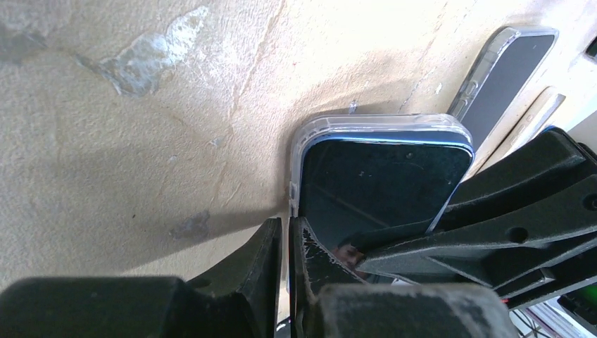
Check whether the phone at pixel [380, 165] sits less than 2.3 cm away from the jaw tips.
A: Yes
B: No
B
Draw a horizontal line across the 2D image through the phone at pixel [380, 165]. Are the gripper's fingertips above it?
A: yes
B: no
B
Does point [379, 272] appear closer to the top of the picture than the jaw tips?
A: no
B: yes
A
